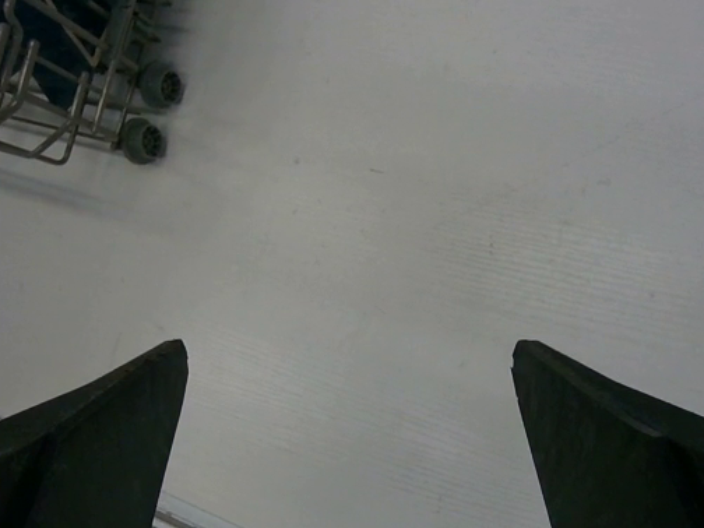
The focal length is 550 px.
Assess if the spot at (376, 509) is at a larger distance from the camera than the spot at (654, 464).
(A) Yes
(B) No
(A)
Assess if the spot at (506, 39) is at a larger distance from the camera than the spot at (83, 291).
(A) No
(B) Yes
(A)
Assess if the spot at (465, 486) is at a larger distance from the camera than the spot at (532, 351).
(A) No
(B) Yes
(B)
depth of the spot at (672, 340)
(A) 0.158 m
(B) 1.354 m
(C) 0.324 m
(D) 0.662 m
(C)
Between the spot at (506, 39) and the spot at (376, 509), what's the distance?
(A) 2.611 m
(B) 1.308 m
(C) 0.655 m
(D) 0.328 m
(D)
